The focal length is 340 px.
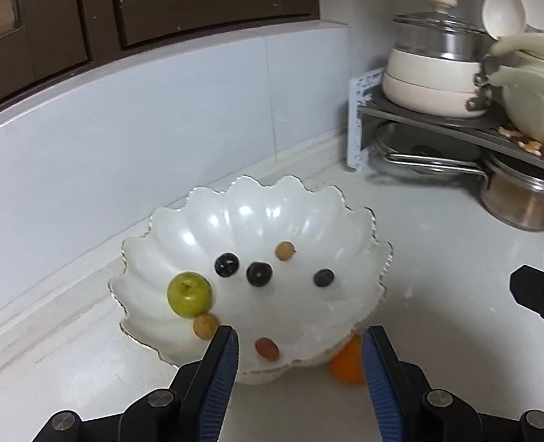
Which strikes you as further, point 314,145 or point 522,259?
point 314,145

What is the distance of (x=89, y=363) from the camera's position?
31.8 centimetres

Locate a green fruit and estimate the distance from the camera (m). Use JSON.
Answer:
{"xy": [188, 296], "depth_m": 0.326}

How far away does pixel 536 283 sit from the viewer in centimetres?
11.2

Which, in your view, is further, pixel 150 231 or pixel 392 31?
pixel 392 31

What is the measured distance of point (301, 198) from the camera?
434 mm

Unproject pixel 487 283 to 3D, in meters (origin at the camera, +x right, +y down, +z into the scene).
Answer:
(0.260, 0.072, 0.350)

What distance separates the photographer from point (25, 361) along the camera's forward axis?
0.319m

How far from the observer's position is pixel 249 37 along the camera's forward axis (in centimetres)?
41.2

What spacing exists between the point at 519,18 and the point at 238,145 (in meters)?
0.462

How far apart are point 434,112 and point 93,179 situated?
45.0cm

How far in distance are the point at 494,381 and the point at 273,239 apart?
30.8 cm

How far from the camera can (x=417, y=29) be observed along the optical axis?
394mm

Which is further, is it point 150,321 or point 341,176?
point 341,176

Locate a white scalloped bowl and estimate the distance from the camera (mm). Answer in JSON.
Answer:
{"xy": [249, 226], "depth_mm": 446}

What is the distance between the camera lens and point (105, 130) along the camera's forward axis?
1.113 feet

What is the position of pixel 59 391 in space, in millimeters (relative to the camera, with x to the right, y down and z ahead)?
(-239, 179, 287)

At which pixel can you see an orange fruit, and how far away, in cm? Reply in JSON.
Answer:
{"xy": [348, 363], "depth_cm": 26.4}

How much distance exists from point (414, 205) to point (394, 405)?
0.466 meters

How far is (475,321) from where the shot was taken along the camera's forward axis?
0.310m
